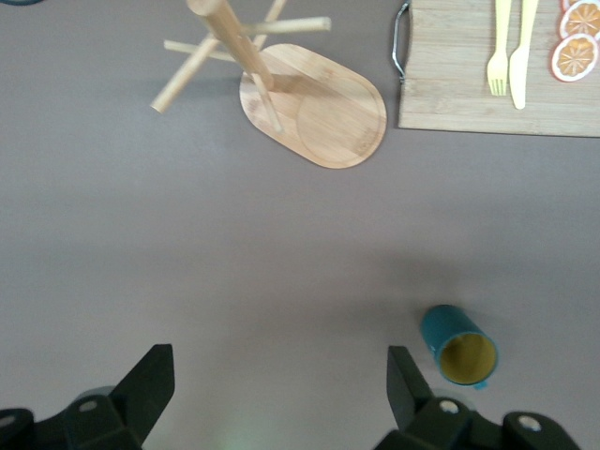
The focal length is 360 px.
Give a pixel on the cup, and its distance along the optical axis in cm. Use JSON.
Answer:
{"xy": [460, 345], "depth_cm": 56.2}

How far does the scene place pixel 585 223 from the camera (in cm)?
53.8

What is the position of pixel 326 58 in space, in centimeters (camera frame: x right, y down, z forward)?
(3.3, -23.8, 50.4)

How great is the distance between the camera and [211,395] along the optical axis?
0.629 m

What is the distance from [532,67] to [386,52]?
0.643 feet

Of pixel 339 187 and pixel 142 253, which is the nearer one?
pixel 339 187

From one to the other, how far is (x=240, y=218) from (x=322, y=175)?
0.467 feet

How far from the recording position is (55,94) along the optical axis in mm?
546

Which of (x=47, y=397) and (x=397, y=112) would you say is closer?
(x=397, y=112)

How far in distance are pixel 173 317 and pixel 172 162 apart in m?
0.254

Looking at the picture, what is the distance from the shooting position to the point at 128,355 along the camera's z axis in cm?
62.3

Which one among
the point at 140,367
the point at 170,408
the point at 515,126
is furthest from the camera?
the point at 170,408

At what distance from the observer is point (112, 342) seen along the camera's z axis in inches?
24.41

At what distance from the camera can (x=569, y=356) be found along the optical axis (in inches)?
22.79

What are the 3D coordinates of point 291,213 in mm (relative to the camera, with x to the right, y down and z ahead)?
(-18, -24, 560)

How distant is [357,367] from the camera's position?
603mm

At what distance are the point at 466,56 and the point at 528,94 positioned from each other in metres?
0.100

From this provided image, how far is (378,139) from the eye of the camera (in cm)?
52.2
